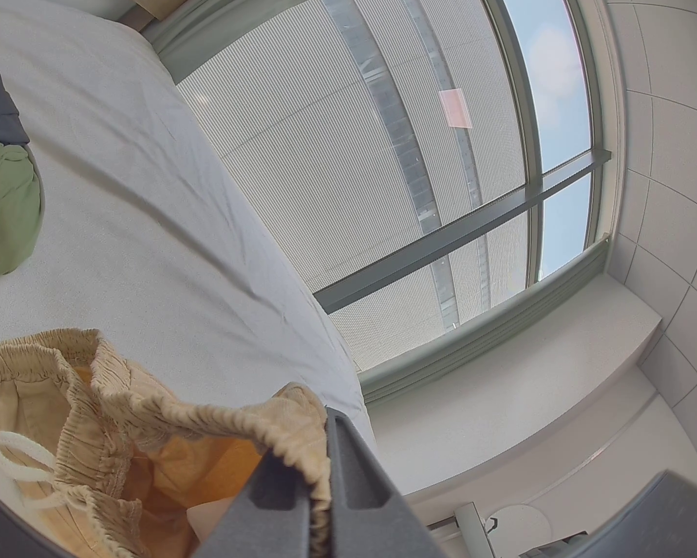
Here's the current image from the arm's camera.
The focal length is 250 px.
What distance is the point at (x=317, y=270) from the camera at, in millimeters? roughly 1459 mm
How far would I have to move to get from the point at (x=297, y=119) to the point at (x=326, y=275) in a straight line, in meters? roughly 0.858 m
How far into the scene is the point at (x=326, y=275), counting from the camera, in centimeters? roughly 149.3 cm
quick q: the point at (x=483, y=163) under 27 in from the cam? no
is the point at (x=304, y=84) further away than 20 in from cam yes
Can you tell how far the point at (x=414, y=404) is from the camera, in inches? roughly 74.5 in
